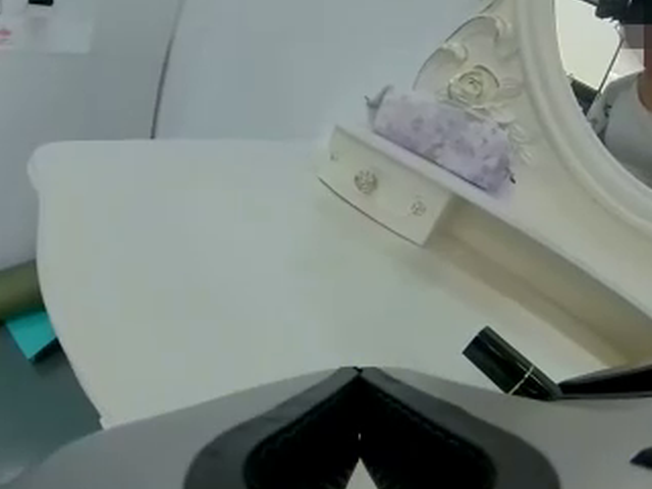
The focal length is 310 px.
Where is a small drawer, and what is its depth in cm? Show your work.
Location: (384, 192)
Opposite edges: (329, 155), (436, 221)
Apparent size = sqrt((436 - 329)^2 + (221 - 155)^2) = 126 px
Real size ≈ 15.1 cm
Depth = focal length * real size / apparent size = 310 * 15.1 / 126 = 37.2 cm
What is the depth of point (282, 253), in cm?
23.7
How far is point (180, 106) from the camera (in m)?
0.822
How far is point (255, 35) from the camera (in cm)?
60.3
